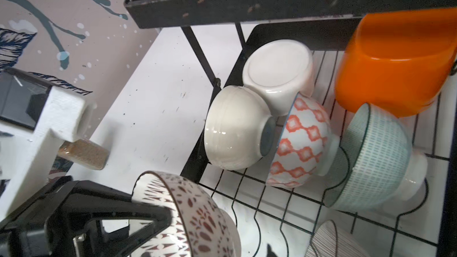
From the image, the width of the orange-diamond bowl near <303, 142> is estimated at 5.5 centimetres.
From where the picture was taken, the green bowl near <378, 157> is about 16.2 centimetres away.
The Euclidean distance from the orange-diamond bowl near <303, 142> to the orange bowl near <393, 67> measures 12.5 centimetres.
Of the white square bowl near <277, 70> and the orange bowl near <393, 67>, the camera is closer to the orange bowl.
